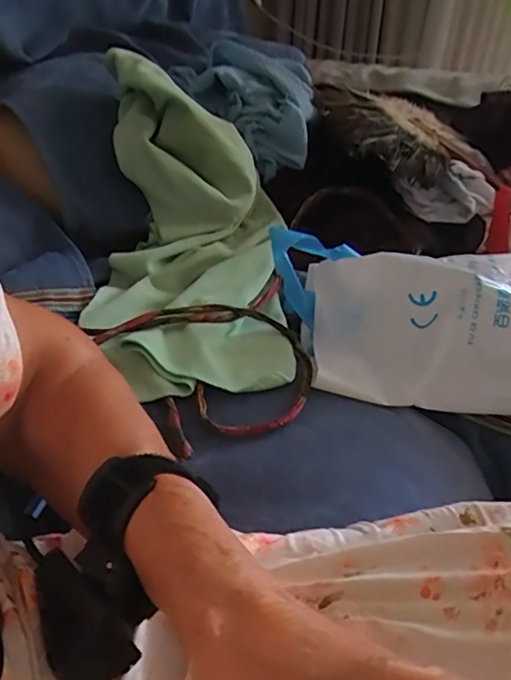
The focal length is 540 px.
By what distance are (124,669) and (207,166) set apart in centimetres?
54.6

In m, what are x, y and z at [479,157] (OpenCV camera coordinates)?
(0.345, -0.282, 0.833)

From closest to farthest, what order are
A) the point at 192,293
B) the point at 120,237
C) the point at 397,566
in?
the point at 397,566 → the point at 192,293 → the point at 120,237

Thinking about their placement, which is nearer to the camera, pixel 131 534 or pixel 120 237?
pixel 131 534

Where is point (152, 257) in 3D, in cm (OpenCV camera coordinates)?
(-12.1, -9.7, 63.4)

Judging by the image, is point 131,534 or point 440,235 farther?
point 440,235

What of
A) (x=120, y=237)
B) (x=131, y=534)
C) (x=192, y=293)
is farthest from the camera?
(x=120, y=237)

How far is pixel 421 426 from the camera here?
489 mm

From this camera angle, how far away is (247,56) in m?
0.78

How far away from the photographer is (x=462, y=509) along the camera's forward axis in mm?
306

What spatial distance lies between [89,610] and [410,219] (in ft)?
2.22

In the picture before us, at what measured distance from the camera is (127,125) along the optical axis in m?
0.65

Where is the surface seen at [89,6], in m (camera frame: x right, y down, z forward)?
(-0.269, -0.542, 0.879)

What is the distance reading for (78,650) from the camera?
0.782 ft

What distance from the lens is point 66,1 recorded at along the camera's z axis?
0.83m

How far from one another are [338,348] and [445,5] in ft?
4.73

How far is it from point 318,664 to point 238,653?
25 mm

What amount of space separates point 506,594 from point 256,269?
0.43 meters

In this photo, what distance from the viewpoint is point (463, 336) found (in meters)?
0.51

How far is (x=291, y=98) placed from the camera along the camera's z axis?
735 millimetres

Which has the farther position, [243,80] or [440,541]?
[243,80]

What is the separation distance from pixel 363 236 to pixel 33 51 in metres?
0.55

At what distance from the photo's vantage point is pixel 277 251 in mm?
537
